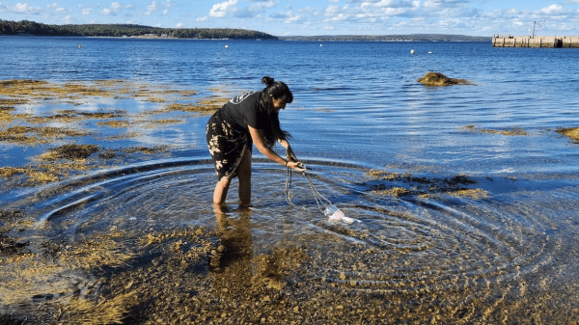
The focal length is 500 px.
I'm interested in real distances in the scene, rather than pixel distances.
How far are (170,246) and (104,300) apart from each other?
1.32 m

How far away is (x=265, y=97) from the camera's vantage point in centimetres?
551

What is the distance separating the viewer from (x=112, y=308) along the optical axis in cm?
438

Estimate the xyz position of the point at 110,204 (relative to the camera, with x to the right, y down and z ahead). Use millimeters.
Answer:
(-2538, 602, 7043)

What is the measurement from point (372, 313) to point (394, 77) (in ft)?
105

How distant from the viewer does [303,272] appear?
516 centimetres

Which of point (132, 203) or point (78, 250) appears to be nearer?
point (78, 250)

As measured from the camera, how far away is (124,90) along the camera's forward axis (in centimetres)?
2320

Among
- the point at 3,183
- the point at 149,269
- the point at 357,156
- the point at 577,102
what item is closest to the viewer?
the point at 149,269

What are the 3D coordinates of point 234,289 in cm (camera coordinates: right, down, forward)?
(-52, 123, 478)

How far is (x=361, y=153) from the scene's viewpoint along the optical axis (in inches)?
406

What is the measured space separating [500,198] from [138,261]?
532 centimetres

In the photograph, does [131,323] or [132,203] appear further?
[132,203]

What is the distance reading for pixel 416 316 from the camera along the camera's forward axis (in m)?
4.35

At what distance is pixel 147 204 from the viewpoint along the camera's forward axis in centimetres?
711

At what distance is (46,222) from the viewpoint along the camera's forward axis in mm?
6305

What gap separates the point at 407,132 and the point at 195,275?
29.4ft

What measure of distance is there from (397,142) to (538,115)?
281 inches

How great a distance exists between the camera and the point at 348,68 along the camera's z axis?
47.3m

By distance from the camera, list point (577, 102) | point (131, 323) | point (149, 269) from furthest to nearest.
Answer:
1. point (577, 102)
2. point (149, 269)
3. point (131, 323)

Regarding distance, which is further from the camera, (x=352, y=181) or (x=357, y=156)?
(x=357, y=156)

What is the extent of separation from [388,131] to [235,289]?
29.1 feet

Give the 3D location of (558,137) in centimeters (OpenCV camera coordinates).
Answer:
(652, -61, 1205)
